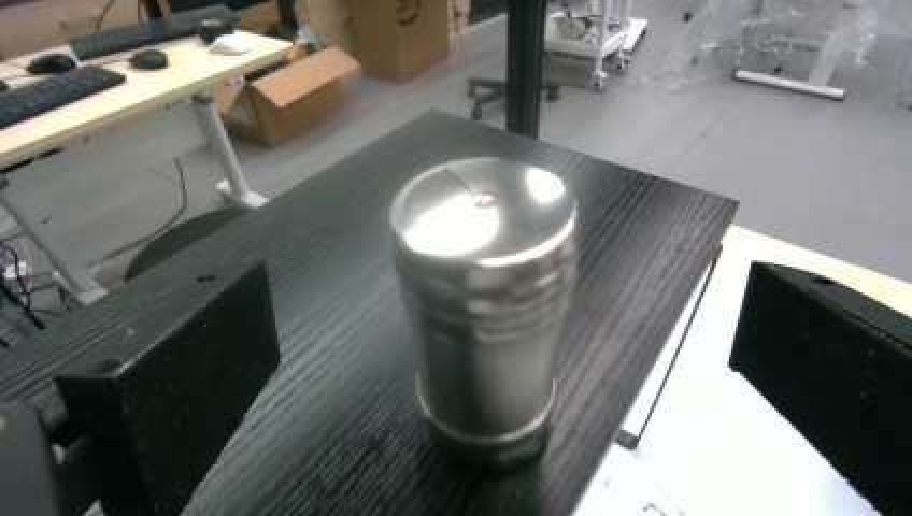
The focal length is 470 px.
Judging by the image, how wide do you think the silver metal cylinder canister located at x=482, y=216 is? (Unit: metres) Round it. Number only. 0.03
